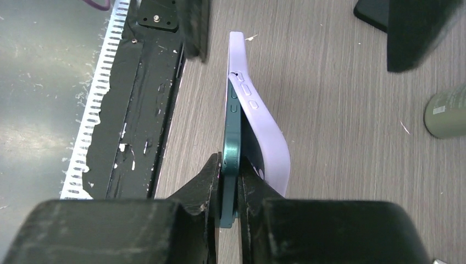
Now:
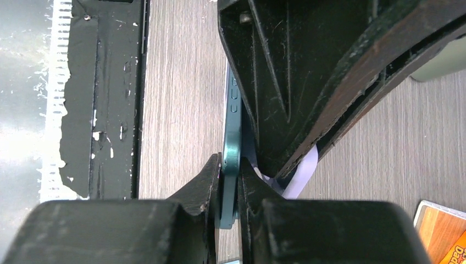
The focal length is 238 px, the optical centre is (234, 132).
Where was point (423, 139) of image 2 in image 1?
[439, 195]
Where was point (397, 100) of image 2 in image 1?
[414, 153]
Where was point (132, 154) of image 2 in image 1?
[152, 169]
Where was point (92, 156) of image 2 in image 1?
[115, 166]
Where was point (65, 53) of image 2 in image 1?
[108, 69]
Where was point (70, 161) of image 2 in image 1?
[94, 168]
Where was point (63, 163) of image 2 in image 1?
[87, 168]
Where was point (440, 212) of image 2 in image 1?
out of view
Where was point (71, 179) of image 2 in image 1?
[92, 185]
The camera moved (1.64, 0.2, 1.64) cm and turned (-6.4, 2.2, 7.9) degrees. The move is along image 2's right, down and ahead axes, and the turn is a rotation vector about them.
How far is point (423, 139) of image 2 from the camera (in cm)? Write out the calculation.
Same point in image 1: (439, 195)
Lens distortion: small
Without the rotation = (439, 195) rotated by (6.4, -2.2, -7.9) degrees = (425, 139)
Disparity in x = 425 - 423 = 2 px, too small to triangulate
Depth ≈ 36.9 cm
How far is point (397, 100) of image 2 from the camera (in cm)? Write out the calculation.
Same point in image 1: (414, 153)
Lens distortion: small
Without the rotation = (414, 153) rotated by (6.4, -2.2, -7.9) degrees = (400, 103)
Disparity in x = 400 - 397 = 3 px, too small to triangulate
Depth ≈ 37.1 cm
